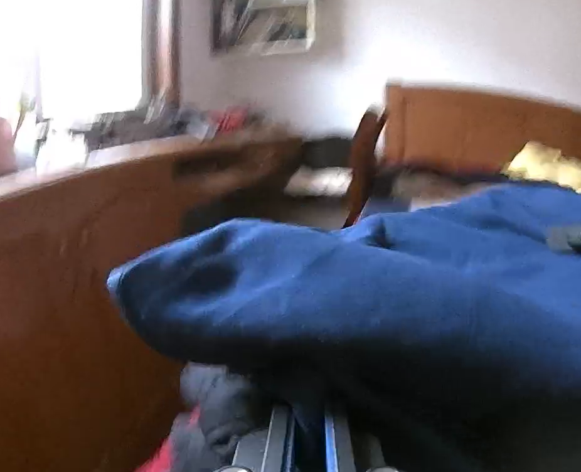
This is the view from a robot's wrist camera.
Prompt: What is the direct line distance between pixel (59, 118) and pixel (138, 150)? Use cm. Format: JSON
Response: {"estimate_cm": 44}

Prompt: Can you tell me which is farther away, pixel (138, 150) or pixel (241, 75)? Format: JSON
Response: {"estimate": "pixel (241, 75)"}

Prompt: Pixel (140, 4) vs pixel (481, 158): is the first one farther from the camera? Format: JSON
Response: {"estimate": false}

